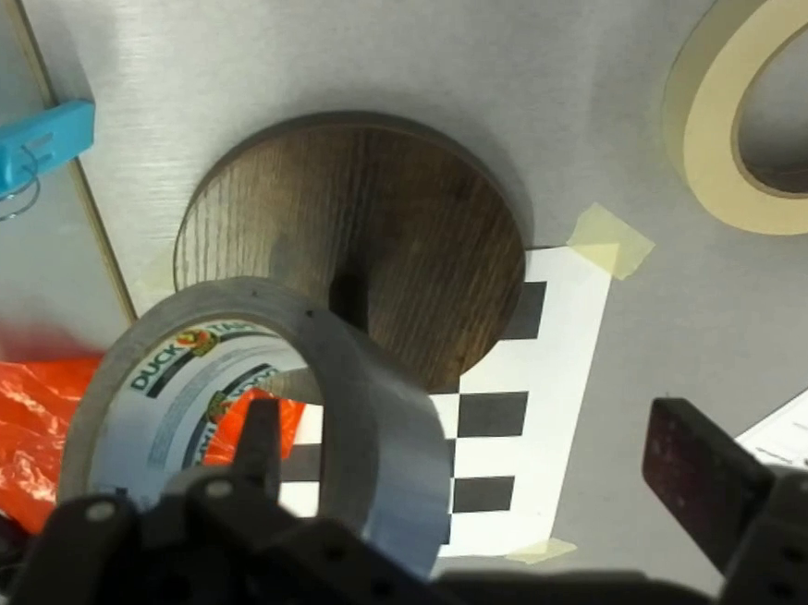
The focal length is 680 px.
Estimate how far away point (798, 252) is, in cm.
33.0
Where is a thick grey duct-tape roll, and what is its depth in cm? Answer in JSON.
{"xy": [180, 361], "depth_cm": 20.7}
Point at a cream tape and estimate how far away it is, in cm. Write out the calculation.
Location: (607, 241)
Edge pixels: (594, 263), (624, 221)
Size in the image = sqrt((624 - 594)^2 + (263 - 221)^2) = 52 px
True size: about 2.4 cm
Depth = focal length * true size / size in the image = 680 * 2.4 / 52 = 31.4 cm
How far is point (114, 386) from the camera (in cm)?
19.8
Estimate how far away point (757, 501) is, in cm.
11.9
